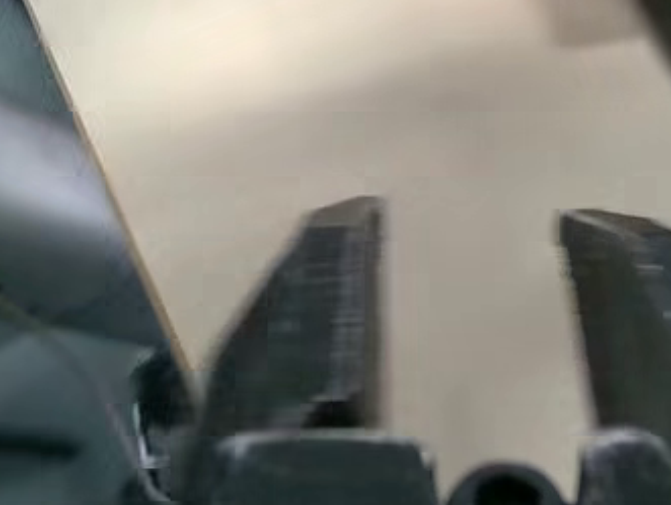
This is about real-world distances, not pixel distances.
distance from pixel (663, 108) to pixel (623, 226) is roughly 8 cm
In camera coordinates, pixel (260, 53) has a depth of 18 cm.
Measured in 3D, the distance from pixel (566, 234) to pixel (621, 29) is 8 cm.
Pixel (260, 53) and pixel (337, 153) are 3 cm apart.
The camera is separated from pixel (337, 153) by 17 cm.
